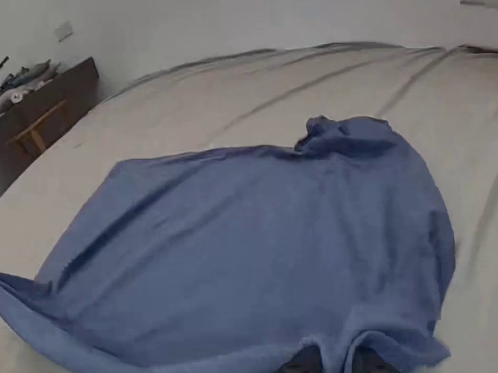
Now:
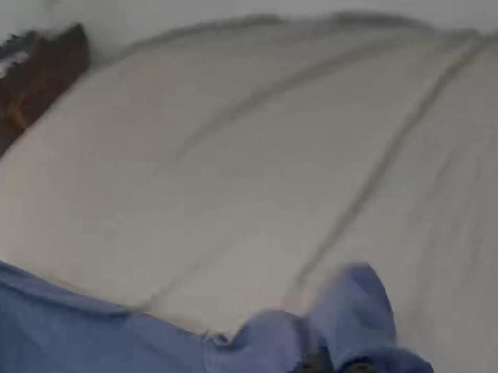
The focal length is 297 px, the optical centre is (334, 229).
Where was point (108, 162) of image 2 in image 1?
[146, 155]
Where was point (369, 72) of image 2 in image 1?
[352, 81]
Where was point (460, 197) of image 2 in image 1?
[424, 147]
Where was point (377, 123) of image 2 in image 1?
[360, 111]
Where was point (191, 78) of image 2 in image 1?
[207, 96]
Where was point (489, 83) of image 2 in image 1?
[448, 80]
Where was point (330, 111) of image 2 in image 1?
[324, 107]
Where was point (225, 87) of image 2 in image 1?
[238, 100]
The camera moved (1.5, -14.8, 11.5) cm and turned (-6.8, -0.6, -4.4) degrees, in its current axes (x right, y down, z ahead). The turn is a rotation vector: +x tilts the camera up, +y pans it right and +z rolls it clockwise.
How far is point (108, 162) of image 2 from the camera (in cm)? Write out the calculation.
Match in image 1: (146, 155)
Lens distortion: too large to triangulate
Depth ≈ 45.3 cm
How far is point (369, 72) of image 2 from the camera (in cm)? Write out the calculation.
Match in image 1: (352, 81)
Lens distortion: too large to triangulate
Depth ≈ 58.1 cm
